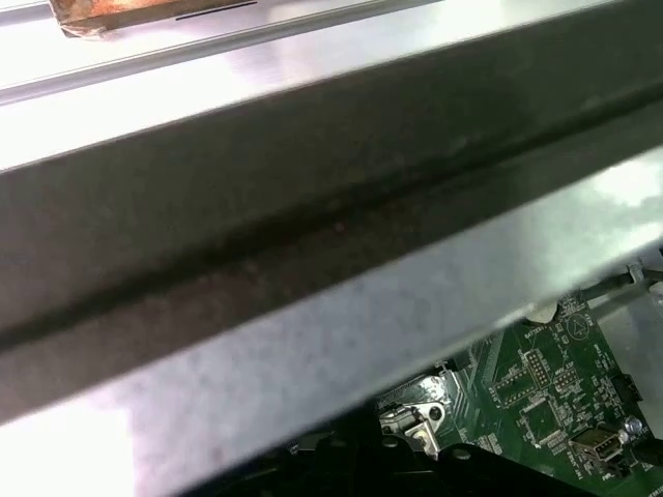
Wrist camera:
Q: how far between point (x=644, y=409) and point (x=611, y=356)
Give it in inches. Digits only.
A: 1.6
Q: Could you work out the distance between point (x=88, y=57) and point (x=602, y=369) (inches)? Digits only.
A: 11.5
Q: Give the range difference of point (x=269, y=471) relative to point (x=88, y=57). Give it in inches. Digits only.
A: -3.9
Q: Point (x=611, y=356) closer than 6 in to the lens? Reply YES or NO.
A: NO
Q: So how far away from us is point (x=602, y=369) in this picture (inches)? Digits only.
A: 7.7
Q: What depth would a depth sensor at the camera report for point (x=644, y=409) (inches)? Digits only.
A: 8.3
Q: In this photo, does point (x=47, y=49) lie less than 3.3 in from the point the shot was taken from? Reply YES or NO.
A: NO
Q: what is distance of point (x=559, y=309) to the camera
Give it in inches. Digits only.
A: 7.8
